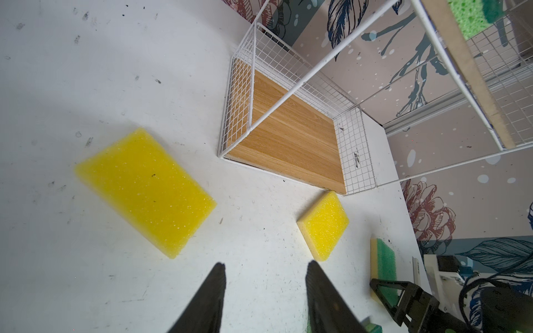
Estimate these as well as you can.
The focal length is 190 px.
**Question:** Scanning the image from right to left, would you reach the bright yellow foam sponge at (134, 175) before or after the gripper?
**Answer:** after

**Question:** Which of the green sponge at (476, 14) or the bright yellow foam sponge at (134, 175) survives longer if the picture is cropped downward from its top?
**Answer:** the bright yellow foam sponge

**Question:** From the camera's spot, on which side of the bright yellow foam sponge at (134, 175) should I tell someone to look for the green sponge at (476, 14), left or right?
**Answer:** right

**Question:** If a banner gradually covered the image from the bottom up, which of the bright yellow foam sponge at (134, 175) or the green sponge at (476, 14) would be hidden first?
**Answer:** the bright yellow foam sponge

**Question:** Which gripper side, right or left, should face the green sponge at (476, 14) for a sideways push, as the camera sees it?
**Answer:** right

